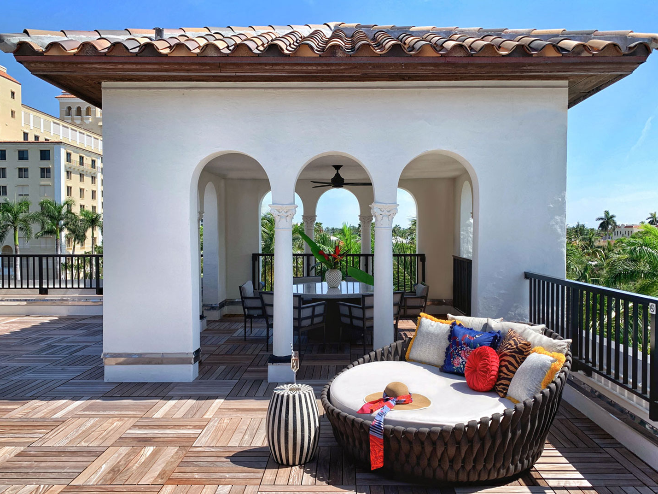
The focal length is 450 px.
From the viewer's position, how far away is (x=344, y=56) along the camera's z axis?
4.16 meters

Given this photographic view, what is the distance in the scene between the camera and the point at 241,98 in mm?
4735

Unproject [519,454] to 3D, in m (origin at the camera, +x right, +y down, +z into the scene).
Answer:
(1.20, 1.31, 2.86)

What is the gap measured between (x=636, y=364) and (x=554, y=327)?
1129 millimetres

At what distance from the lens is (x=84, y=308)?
8956 mm

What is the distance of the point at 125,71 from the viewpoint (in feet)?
14.1

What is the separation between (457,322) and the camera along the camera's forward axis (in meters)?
4.02

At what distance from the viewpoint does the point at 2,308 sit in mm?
9121

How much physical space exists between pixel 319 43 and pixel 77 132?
55.0 metres

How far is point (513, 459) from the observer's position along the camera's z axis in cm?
285

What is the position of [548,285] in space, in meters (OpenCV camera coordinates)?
(2.12, 0.37, 4.39)

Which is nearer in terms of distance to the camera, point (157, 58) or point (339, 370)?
point (157, 58)

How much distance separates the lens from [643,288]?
1054 centimetres

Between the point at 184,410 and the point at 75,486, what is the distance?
125 centimetres

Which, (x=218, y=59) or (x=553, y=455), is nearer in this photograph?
(x=553, y=455)

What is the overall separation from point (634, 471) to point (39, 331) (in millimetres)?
8293

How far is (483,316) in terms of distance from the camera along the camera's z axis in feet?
15.6

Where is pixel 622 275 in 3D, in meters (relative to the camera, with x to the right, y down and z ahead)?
(6.95, 0.68, 10.72)

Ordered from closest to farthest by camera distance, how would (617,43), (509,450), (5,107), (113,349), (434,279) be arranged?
(509,450) → (617,43) → (113,349) → (434,279) → (5,107)

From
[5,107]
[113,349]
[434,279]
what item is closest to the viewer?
[113,349]

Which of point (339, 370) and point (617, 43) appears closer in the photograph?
point (617, 43)

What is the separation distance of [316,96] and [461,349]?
289 cm

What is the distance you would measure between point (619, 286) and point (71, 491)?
12595 mm
